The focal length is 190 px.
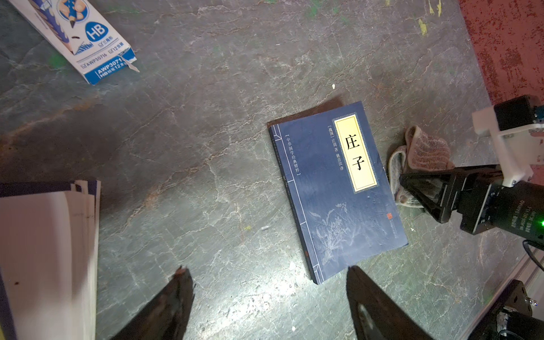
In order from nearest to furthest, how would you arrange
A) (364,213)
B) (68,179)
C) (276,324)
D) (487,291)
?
1. (68,179)
2. (276,324)
3. (364,213)
4. (487,291)

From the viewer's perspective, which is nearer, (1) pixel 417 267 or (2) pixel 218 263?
(2) pixel 218 263

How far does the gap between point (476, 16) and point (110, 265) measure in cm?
85.1

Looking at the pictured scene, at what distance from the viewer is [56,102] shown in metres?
0.170

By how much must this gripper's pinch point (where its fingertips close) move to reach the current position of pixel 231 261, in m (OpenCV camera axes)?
(-0.041, 0.043, 0.110)

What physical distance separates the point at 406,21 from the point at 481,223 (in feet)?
1.188

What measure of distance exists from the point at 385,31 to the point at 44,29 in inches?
18.04

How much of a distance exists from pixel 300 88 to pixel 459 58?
17.19 inches

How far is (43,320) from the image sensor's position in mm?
106

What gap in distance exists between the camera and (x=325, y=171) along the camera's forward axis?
0.811ft

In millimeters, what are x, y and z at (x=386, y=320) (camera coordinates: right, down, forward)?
(39, 48, 64)

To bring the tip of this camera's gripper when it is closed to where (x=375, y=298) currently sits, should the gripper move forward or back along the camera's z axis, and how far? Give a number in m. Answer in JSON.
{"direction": "back", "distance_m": 0.023}

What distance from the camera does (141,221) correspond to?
0.181 meters

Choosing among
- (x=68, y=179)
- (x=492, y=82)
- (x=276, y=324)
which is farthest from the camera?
(x=492, y=82)

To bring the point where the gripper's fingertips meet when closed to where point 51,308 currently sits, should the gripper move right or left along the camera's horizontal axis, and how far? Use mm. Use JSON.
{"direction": "left", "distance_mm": 124}

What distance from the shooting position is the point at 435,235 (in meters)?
0.326

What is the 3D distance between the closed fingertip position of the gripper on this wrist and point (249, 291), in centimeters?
13.7

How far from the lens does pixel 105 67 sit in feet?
0.578

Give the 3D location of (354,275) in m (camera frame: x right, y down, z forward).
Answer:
(0.039, 0.046, 0.088)

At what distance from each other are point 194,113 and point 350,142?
202 mm

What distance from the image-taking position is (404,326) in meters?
0.061

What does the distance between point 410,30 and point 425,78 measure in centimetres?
9.2

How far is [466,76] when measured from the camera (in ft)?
1.405

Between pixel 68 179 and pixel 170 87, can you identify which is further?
pixel 170 87

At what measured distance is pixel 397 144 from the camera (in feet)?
1.052

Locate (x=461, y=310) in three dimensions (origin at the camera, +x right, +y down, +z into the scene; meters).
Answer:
(0.328, 0.227, 0.326)

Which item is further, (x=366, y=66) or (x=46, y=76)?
(x=366, y=66)
